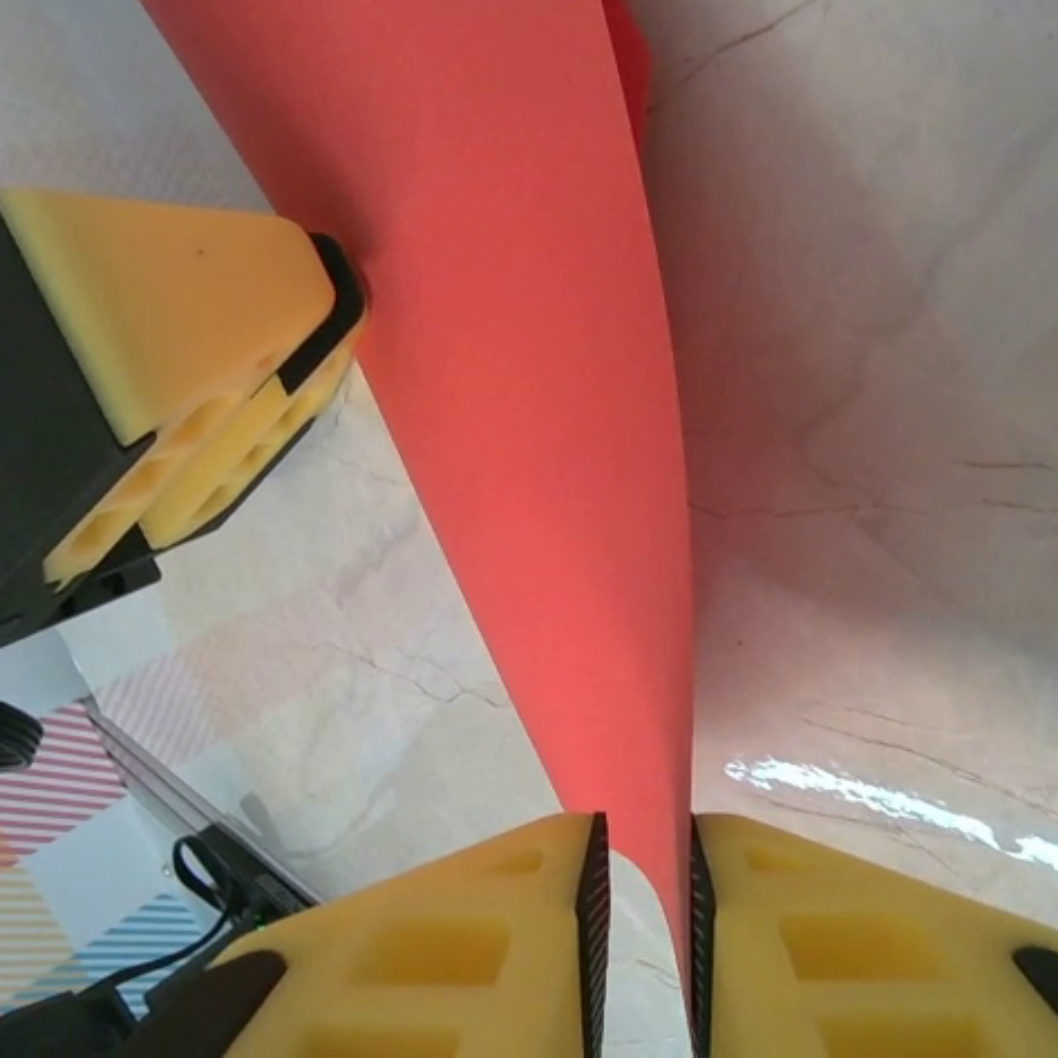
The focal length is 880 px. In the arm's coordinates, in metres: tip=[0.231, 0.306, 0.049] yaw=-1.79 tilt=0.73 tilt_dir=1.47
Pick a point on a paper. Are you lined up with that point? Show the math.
Paper: at (517, 320)
Spot straight below the gripper: (833, 673)
Offset right in the picture ~ -0.051 m
Offset up in the picture ~ 0.040 m
Picture right, in the arm's axes = (cos(yaw), sin(yaw)) = (cos(-1.79), sin(-1.79)) = (-0.217, -0.976)
Picture up, in the arm's axes = (-sin(yaw), cos(yaw)) = (0.976, -0.217)
Move = offset right * picture right + offset up * picture up = -0.051 * (-0.217, -0.976) + 0.040 * (0.976, -0.217) = (0.050, 0.041) m
Target = tip + move = (0.231, 0.306) + (0.050, 0.041) = (0.281, 0.347) m
Distance to move = sqrt(0.050**2 + 0.041**2) = 0.065 m
Lined up (within 0.02 m)? 0.065 >= 0.02, so no
